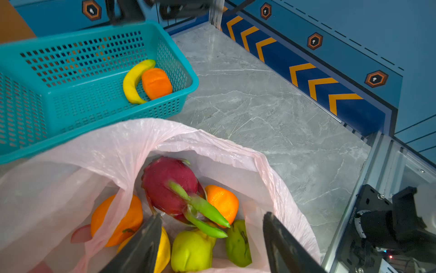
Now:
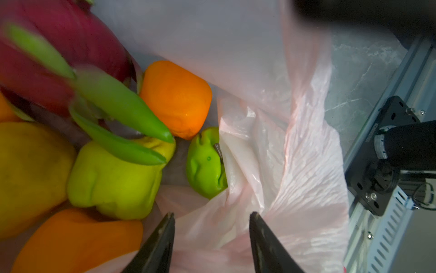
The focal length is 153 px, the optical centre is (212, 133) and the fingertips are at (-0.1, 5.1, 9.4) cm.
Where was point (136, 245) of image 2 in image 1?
out of view
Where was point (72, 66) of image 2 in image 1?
[188, 194]
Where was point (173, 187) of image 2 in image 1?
[217, 259]
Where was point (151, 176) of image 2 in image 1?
[210, 253]
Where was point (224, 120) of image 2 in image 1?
[247, 215]
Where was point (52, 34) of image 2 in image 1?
[180, 181]
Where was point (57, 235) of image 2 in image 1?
out of view
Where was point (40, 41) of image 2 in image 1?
[179, 186]
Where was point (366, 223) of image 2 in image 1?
out of view
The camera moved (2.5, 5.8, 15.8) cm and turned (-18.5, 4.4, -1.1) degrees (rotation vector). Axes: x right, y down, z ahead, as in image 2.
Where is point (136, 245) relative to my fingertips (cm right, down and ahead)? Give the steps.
Same point in image 1: out of view, so can't triangulate
Estimated depth ≈ 11.6 cm
Right of the camera ≈ -5.8 cm
Down from the camera ≈ 7.9 cm
Offset = (right, down, depth) - fingertips = (-5.8, 7.9, 11.6) - (-0.1, 5.1, 9.4) = (-5.7, 2.8, 2.2) cm
If I closed now, would that point be between the fingertips? no
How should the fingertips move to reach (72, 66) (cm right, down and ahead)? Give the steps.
Same point in image 1: (188, 194)
Lens distortion: small
Corrected for the turn = (188, 194) rotated by (18.5, -4.4, 1.1) degrees = (177, 142)
Shift in x = 177 - 72 = 105 px
Pixels from centre = 177 - 212 = -35 px
Depth = (focal length × move right - pixels from centre × move ahead) / shift = (153 × 2.5 - (-35) × 15.8) / 105 = (382.5 - (-553)) / 105 = 935.5 / 105 = 8.9 cm
Right of the camera ≈ -8.2 cm
Down from the camera ≈ -3.7 cm
Offset = (right, down, depth) - fingertips = (-8.2, -3.7, 8.9) - (-0.1, 5.1, 9.4) = (-8.1, -8.8, -0.5) cm
If I closed now, would that point be between the fingertips? no
